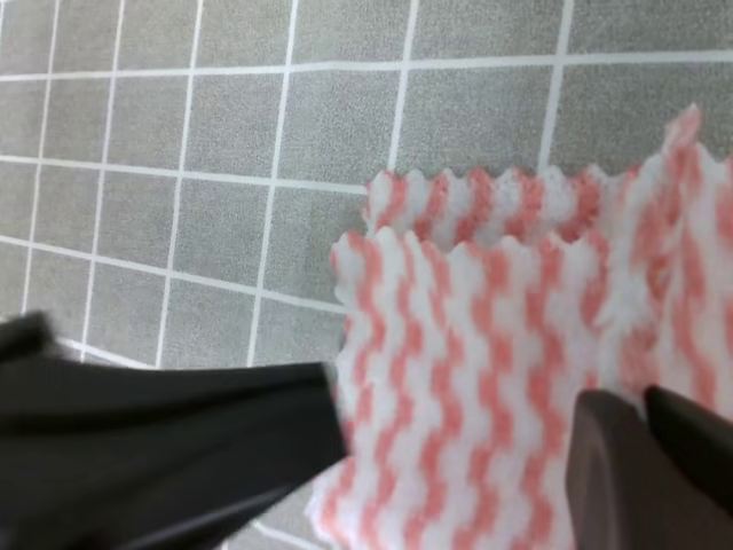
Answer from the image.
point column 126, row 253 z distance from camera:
290 mm.
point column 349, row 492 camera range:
208 mm.
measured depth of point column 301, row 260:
237 mm.
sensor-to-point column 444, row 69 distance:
207 mm.
